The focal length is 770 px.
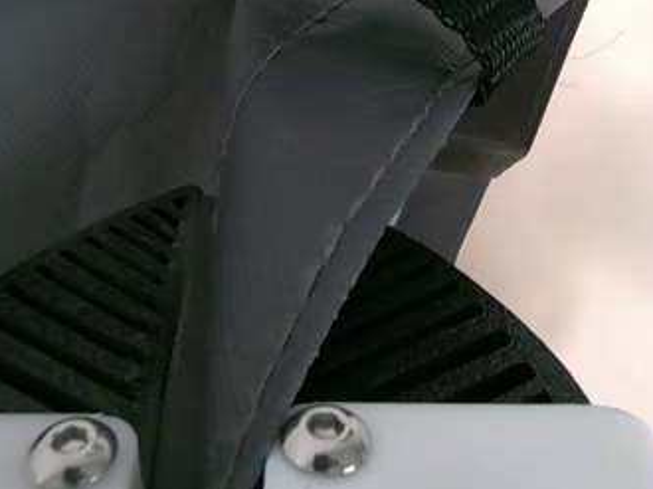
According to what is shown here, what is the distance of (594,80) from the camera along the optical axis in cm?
49.1

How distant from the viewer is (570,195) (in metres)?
0.46

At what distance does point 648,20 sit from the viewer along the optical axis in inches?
20.46

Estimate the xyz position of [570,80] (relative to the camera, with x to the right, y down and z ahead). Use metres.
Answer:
(0.155, -0.104, 0.485)

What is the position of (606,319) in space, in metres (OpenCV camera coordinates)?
(0.158, 0.041, 0.450)

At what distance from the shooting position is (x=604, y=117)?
486mm

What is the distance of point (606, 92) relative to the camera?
492 millimetres

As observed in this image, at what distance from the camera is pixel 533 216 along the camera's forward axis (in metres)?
0.45

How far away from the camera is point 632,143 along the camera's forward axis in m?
0.49

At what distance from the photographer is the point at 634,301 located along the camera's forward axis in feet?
1.51

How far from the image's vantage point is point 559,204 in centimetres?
45.8
